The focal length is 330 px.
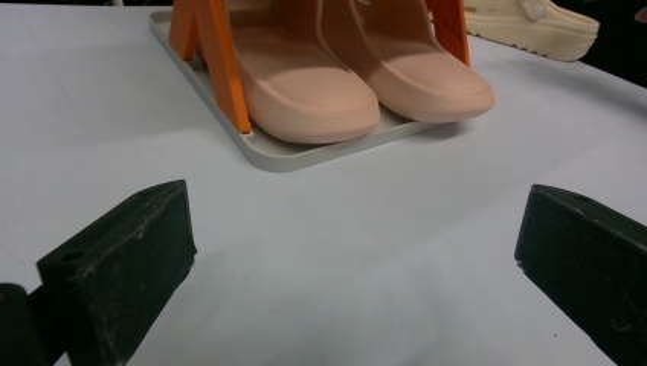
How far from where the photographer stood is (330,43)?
0.28 m

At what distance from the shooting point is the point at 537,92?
37.5 centimetres

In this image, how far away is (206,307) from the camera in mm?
134

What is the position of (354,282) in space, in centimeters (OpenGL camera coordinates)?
(1.4, -4.6, -15.4)

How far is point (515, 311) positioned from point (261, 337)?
4.65 inches

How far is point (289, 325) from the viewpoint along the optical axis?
134mm

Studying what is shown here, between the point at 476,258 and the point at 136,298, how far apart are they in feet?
0.54

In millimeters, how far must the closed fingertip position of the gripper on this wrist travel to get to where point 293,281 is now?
56

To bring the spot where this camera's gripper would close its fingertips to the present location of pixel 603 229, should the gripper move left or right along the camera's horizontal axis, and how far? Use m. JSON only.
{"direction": "right", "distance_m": 0.048}

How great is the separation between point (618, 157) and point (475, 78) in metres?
0.16

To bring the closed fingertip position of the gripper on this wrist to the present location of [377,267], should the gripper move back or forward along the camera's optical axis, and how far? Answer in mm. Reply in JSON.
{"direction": "forward", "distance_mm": 48}

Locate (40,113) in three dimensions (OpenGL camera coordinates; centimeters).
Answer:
(-17.5, 4.3, -20.3)

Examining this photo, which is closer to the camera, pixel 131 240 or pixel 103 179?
pixel 131 240

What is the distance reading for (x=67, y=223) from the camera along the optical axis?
15.1 cm

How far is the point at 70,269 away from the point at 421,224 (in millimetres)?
167

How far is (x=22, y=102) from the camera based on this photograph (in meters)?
0.21

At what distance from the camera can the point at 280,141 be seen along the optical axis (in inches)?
8.53

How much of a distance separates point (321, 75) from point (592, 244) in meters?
0.18

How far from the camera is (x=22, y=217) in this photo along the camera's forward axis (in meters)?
0.15

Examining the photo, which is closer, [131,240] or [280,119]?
[131,240]

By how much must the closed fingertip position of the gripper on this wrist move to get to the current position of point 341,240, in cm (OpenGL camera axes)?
(-0.1, -2.2, -5.7)

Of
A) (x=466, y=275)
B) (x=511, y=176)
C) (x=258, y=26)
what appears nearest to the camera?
(x=466, y=275)

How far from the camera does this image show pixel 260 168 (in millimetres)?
200

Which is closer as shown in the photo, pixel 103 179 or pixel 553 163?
pixel 103 179

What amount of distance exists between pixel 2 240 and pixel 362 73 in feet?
0.78

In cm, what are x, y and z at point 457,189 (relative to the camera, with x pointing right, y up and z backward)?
(8.8, -0.4, -21.8)

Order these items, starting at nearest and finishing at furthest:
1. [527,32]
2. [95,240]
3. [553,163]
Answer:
[95,240]
[553,163]
[527,32]
